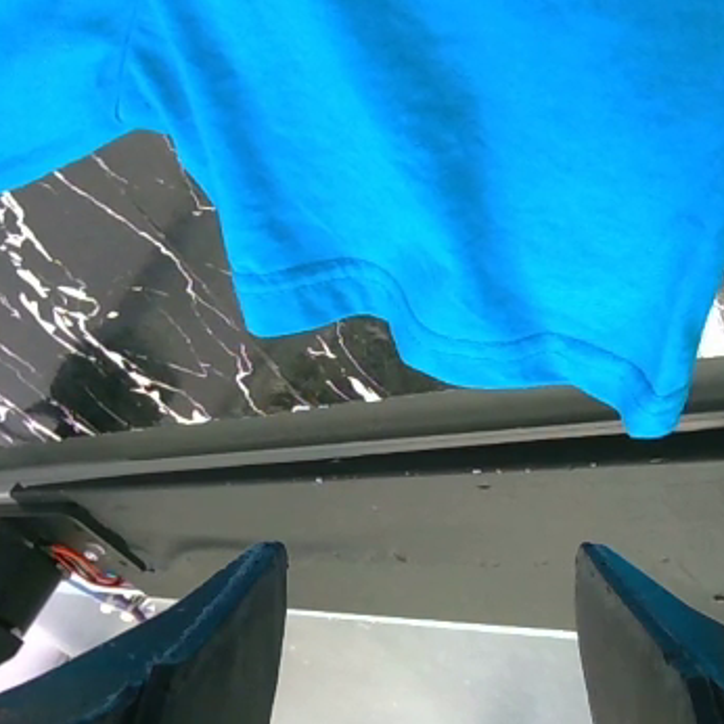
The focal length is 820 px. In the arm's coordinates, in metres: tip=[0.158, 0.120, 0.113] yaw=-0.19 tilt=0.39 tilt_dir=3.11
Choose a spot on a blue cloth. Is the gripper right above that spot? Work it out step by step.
Blue cloth: pixel (496, 149)
Going straight down, the gripper lands at: (580, 224)
Error right in the picture ~ -0.023 m
Error up in the picture ~ 0.018 m
Picture right, in the arm's axes = (cos(yaw), sin(yaw)) = (cos(-0.19), sin(-0.19)) = (0.982, -0.189)
Picture up, in the arm's axes = (-sin(yaw), cos(yaw)) = (0.189, 0.982)
Move = error right * picture right + error up * picture up = -0.023 * (0.982, -0.189) + 0.018 * (0.189, 0.982) = (-0.019, 0.022) m
Target = tip + move = (0.158, 0.120) + (-0.019, 0.022) = (0.139, 0.142) m
Distance to move = sqrt((-0.019)**2 + 0.022**2) = 0.029 m
Lined up (within 0.02 m)? 0.029 >= 0.02, so no
